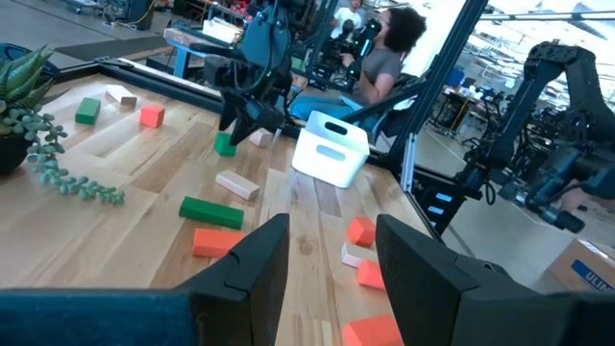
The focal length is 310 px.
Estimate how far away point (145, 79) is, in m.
0.711
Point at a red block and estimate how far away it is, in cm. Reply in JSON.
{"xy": [152, 111], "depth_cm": 54.4}
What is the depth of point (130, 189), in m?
0.379
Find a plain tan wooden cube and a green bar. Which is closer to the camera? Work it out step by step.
Plain tan wooden cube: pixel (229, 179), depth: about 46.0 cm
Green bar: pixel (197, 210), depth: about 37.3 cm
Comparison: 37.3 < 46.0
Answer: green bar
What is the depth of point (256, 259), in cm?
7.2
